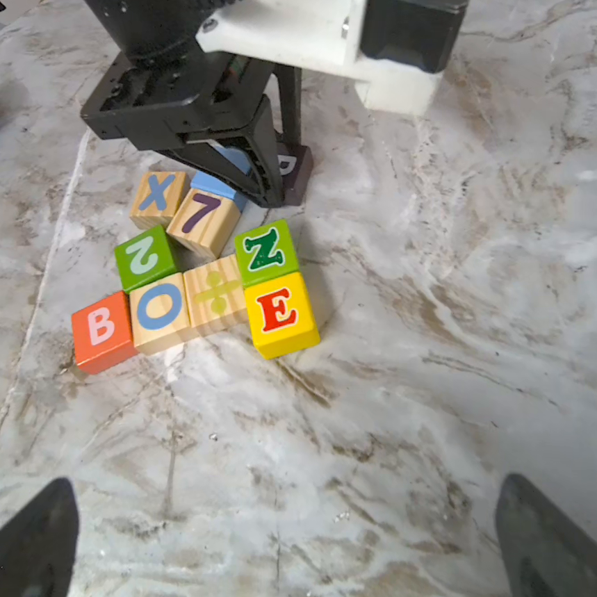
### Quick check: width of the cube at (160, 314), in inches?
about 1.2 inches

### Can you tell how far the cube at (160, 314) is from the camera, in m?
about 0.231 meters

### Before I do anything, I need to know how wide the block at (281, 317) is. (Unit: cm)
about 2.9 centimeters

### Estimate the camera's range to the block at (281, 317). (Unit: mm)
about 212 millimeters

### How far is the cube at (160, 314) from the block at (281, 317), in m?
about 0.063 meters

